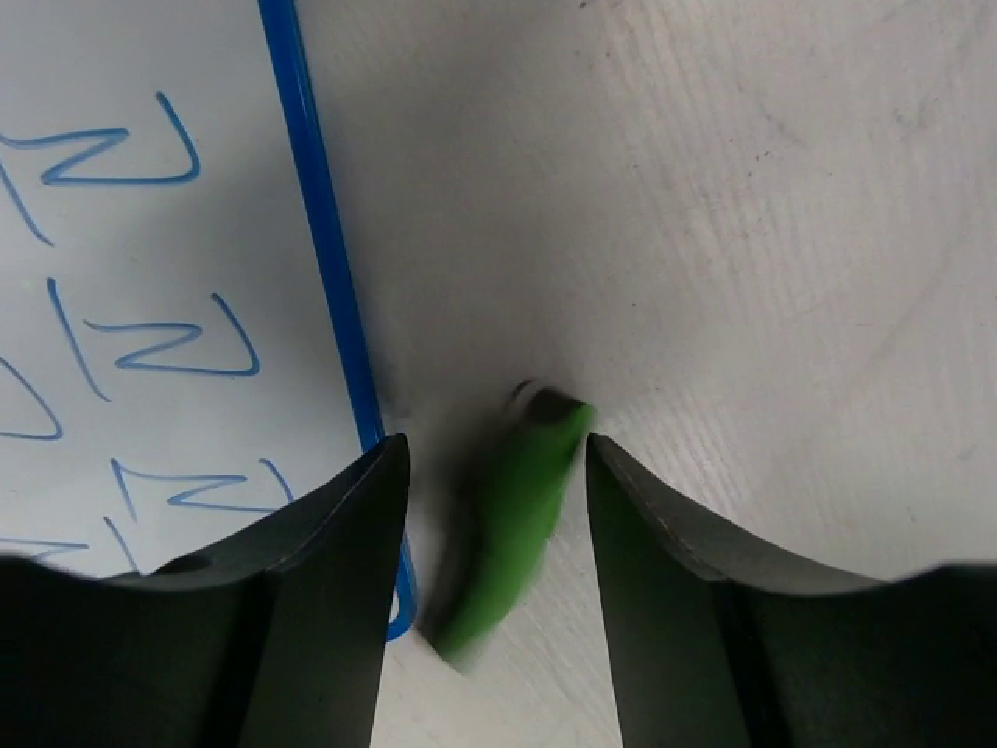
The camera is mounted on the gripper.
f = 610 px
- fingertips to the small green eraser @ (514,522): 3.4 centimetres
